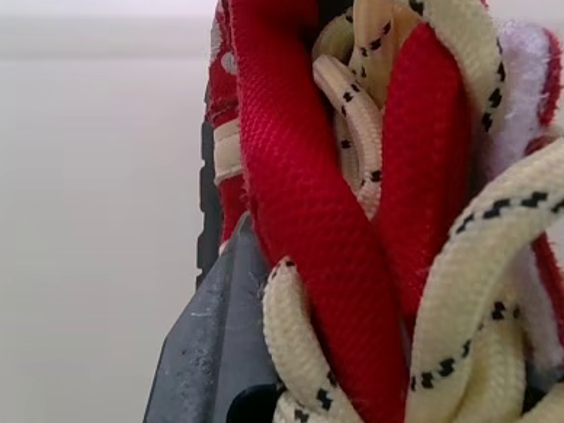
| point (489, 233) z-depth | 5.3 cm |
| point (314, 316) camera distance | 6.2 cm |
| measured distance point (314, 316) to point (268, 55) | 3.4 cm |
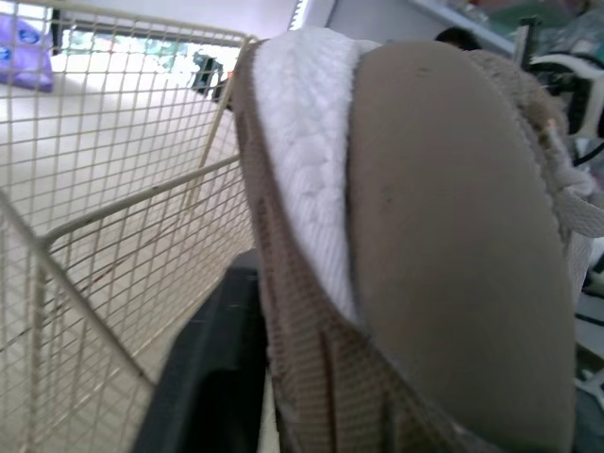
| point (362, 59) z-depth | 7.2 cm |
| point (271, 166) camera distance | 6.2 cm |
| measured distance point (317, 65) to point (314, 104) | 0.9 cm |
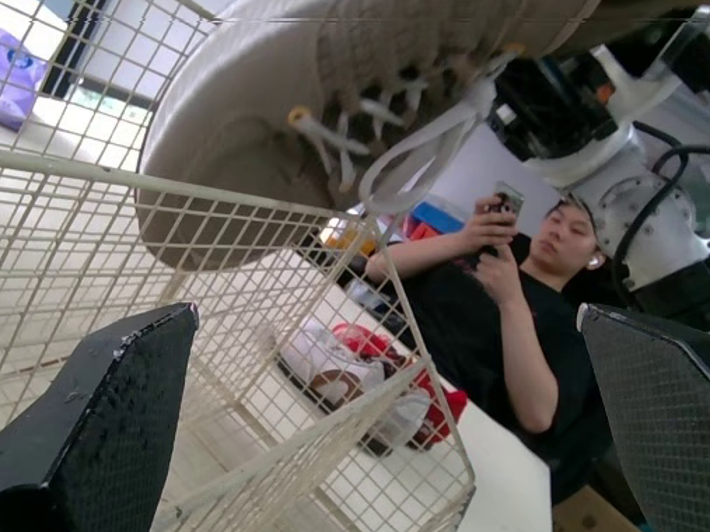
| point (409, 443) z-depth | 53.7 cm |
| point (609, 83) camera distance | 29.6 cm |
| measured distance point (609, 149) to point (707, 465) | 29.3 cm |
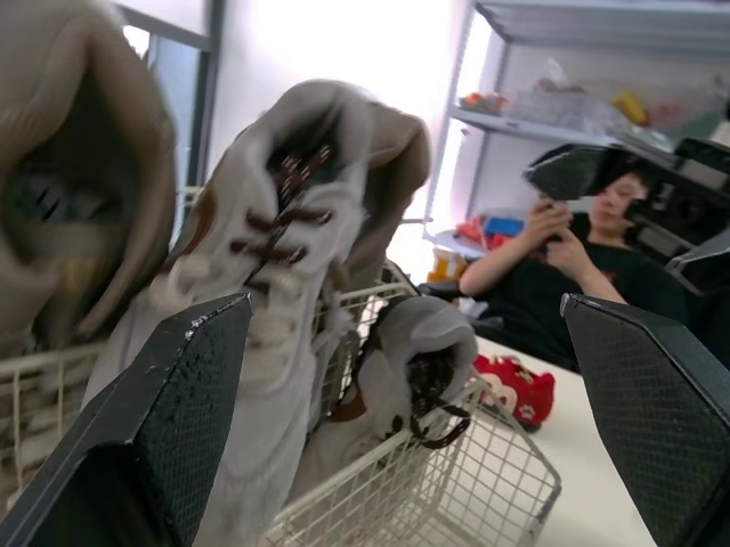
| point (236, 164) z-depth | 15.8 cm |
| point (299, 237) camera distance | 15.7 cm |
| measured distance point (299, 237) to point (285, 302) | 2.3 cm |
